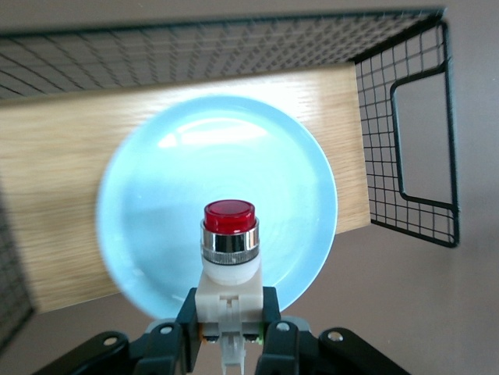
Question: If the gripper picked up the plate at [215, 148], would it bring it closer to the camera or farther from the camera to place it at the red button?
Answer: Closer

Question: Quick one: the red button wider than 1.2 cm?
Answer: Yes

